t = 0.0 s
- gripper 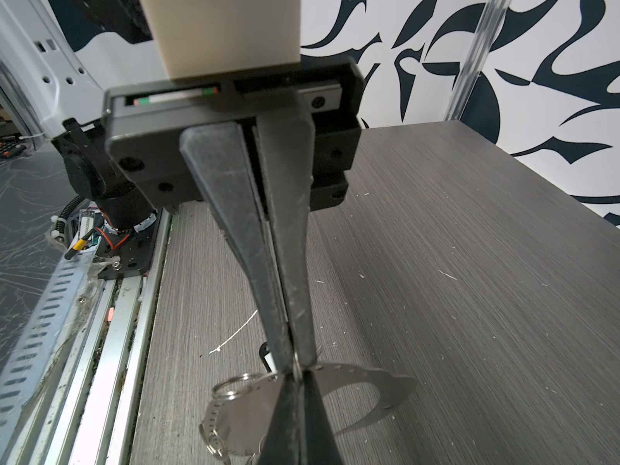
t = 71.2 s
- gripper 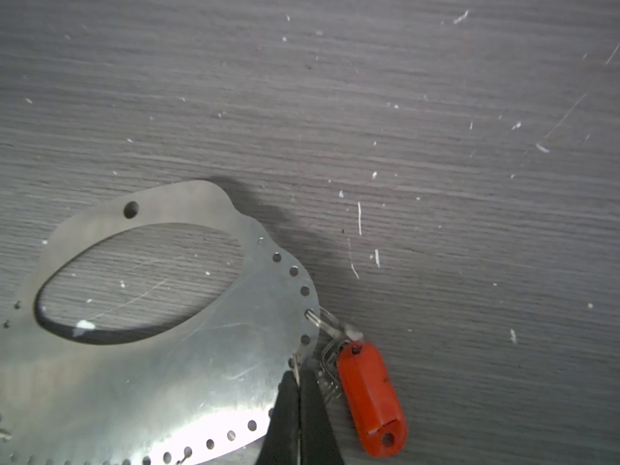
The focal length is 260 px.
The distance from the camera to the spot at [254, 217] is 138 mm.
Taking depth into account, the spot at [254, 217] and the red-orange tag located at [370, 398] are 95 mm apart.
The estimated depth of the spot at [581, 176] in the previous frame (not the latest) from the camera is 494 mm.
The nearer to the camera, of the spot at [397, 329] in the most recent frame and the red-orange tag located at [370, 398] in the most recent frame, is the red-orange tag located at [370, 398] in the most recent frame.
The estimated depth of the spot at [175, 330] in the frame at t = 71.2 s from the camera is 121 mm.
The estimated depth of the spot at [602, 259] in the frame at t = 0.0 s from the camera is 391 mm.
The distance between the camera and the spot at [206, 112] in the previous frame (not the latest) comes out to 87 mm.
